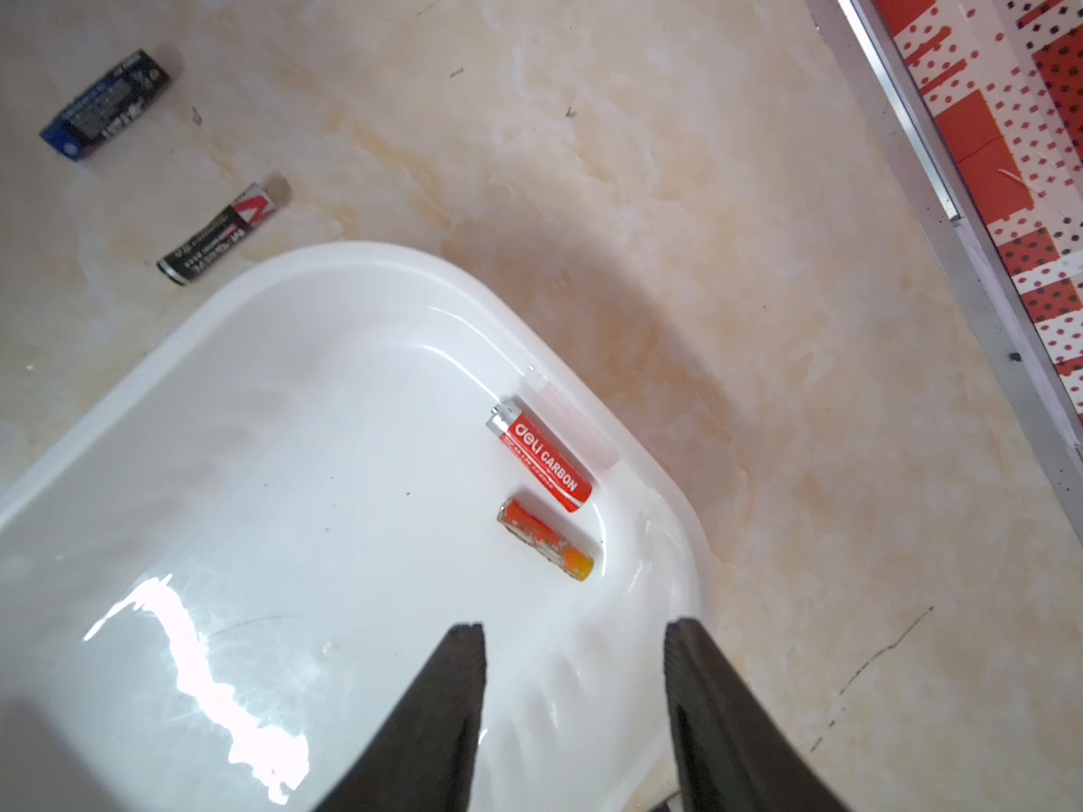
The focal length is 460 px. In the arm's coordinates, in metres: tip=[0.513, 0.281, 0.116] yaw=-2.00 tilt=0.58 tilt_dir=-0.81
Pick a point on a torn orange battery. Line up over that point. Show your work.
Torn orange battery: pixel (518, 520)
Going straight down, the gripper lands at: (518, 549)
Gap right in the image ~ -0.001 m
Gap up in the image ~ 0.012 m
Image right, in the arm's axes = (cos(yaw), sin(yaw)) = (cos(-2.00), sin(-2.00)) = (-0.416, -0.909)
Image up, in the arm's axes = (-sin(yaw), cos(yaw)) = (0.909, -0.416)
Move = gap right * image right + gap up * image up = -0.001 * (-0.416, -0.909) + 0.012 * (0.909, -0.416) = (0.011, -0.004) m
Target = tip + move = (0.513, 0.281) + (0.011, -0.004) = (0.524, 0.277) m
Length of the move = sqrt(0.011**2 + (-0.004)**2) = 0.012 m
Lined up already (within 0.02 m)? 0.012 < 0.02, so yes
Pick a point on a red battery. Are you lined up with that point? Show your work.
Red battery: pixel (522, 435)
Going straight down, the gripper lands at: (518, 549)
Gap right in the image ~ 0.000 m
Gap up in the image ~ 0.043 m
Image right, in the arm's axes = (cos(yaw), sin(yaw)) = (cos(-2.00), sin(-2.00)) = (-0.416, -0.909)
Image up, in the arm's axes = (-sin(yaw), cos(yaw)) = (0.909, -0.416)
Move = gap right * image right + gap up * image up = 0.000 * (-0.416, -0.909) + 0.043 * (0.909, -0.416) = (0.039, -0.018) m
Target = tip + move = (0.513, 0.281) + (0.039, -0.018) = (0.552, 0.263) m
Length of the move = sqrt(0.039**2 + (-0.018)**2) = 0.043 m
Lined up (within 0.02 m)? 0.043 >= 0.02, so no
